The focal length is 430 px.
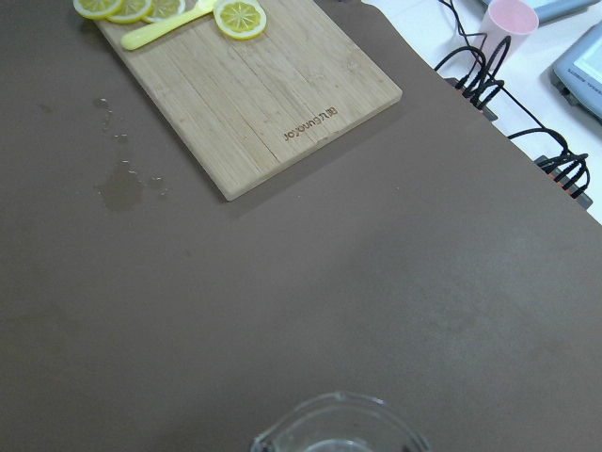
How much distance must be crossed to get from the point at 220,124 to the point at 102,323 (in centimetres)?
22.4

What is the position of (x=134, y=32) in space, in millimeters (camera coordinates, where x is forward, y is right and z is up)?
(481, -186, 213)

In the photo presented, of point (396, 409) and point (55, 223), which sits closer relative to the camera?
point (396, 409)

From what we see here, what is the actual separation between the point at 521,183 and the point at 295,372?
323mm

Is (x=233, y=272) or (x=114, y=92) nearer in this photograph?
(x=233, y=272)

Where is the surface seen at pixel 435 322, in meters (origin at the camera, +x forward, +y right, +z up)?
(0.411, 0.126, -0.092)

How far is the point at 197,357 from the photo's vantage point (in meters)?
0.38

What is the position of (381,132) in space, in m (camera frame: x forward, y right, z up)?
(0.494, 0.090, 0.105)

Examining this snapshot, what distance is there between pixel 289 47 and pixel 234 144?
14.8 centimetres

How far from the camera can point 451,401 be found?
1.259 feet

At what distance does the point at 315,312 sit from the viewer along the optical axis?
404 millimetres

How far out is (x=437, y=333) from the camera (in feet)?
1.34

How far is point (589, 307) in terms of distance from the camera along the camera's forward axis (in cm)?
43.3

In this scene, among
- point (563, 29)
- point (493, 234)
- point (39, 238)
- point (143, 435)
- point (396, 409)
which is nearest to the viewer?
point (143, 435)

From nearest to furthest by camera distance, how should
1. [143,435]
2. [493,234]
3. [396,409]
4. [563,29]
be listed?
[143,435] → [396,409] → [493,234] → [563,29]

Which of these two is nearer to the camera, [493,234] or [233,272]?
[233,272]

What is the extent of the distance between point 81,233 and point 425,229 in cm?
33.9

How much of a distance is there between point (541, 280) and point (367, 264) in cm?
17.9

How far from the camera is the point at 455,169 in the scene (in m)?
0.48

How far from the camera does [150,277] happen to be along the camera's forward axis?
401 millimetres

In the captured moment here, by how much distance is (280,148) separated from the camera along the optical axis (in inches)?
17.78

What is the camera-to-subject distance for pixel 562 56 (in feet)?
2.36

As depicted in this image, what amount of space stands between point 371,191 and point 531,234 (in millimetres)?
176
